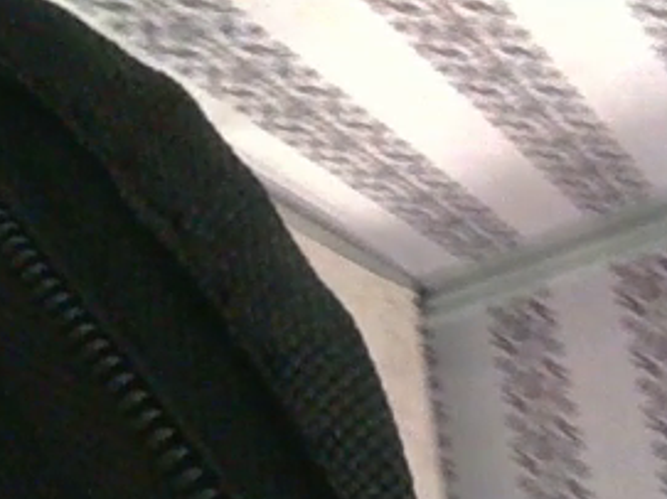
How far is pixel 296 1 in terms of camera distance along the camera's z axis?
60.5 centimetres

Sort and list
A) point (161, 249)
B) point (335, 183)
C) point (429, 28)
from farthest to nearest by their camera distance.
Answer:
point (335, 183), point (429, 28), point (161, 249)

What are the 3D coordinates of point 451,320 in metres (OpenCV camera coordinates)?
(0.123, 0.074, 0.994)

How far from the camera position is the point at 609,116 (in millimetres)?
755

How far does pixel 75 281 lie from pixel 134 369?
0.010 m

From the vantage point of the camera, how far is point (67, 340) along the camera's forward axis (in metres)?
0.070

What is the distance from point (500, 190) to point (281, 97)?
246 millimetres

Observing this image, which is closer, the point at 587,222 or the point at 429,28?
the point at 429,28

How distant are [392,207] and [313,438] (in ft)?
2.589

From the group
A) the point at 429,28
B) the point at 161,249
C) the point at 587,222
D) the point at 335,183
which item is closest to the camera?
the point at 161,249

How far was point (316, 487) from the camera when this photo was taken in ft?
0.215

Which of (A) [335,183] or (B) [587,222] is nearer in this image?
(A) [335,183]

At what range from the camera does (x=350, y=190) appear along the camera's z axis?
0.817 m

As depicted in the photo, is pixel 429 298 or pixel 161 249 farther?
pixel 429 298

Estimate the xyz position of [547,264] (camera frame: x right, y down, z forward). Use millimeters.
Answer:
(210, 15, 939)

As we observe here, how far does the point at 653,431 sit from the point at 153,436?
2.763ft

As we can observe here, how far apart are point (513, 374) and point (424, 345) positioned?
0.341 ft

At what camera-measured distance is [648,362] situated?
86.1 cm

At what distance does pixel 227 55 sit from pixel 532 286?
1.441 ft

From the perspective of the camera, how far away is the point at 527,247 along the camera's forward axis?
3.081ft

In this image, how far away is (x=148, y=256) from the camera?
2.93 inches

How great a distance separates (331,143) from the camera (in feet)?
2.462

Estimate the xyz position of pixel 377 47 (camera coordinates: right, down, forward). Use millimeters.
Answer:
(30, -134, 653)
